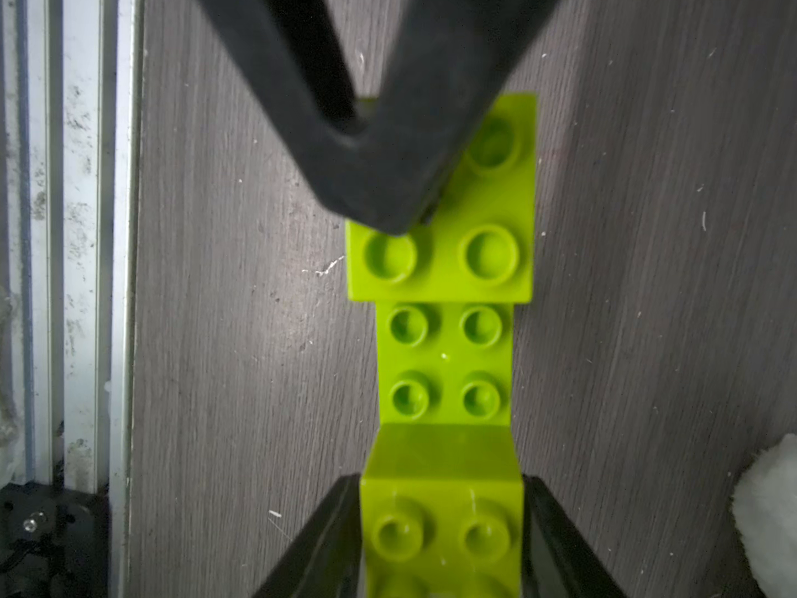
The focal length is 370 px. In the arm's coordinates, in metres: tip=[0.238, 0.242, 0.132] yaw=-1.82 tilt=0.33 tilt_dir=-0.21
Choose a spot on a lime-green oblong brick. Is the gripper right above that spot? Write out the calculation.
Lime-green oblong brick: at (444, 362)
Going straight down, the gripper lands at: (448, 493)
Offset right in the image ≈ -0.001 m
Offset up in the image ≈ 0.035 m
Image right, in the arm's axes = (cos(yaw), sin(yaw)) = (cos(-1.82), sin(-1.82)) = (-0.247, -0.969)
Image up, in the arm's axes = (-sin(yaw), cos(yaw)) = (0.969, -0.247)
Move = offset right * image right + offset up * image up = -0.001 * (-0.247, -0.969) + 0.035 * (0.969, -0.247) = (0.034, -0.008) m
New position = tip + move = (0.238, 0.242) + (0.034, -0.008) = (0.272, 0.234) m
Distance to move = sqrt(0.034^2 + (-0.008)^2) = 0.035 m
Lined up (within 0.02 m)? 0.035 >= 0.02, so no
